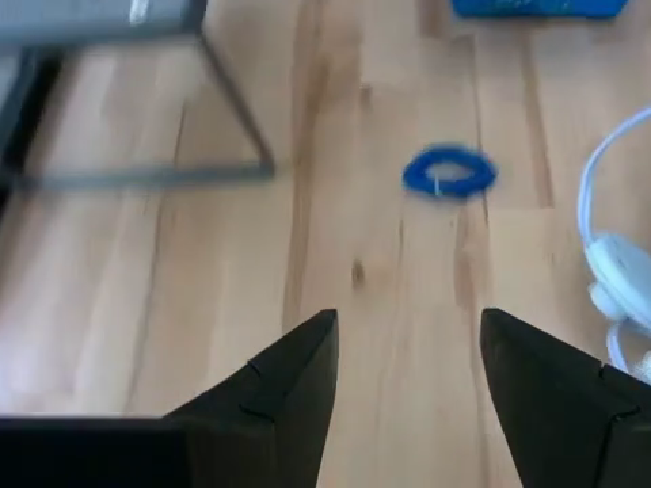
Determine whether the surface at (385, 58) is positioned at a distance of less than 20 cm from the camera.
Nope
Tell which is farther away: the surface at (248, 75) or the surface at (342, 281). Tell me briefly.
the surface at (248, 75)
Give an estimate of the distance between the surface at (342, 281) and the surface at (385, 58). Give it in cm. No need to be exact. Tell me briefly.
Straight line: 19 cm.
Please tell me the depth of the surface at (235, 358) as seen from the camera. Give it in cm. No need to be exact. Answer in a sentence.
The camera is 28 cm from the surface at (235, 358).
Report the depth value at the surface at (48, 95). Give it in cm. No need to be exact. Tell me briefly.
Close to 40 cm.
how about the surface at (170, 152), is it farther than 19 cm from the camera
Yep
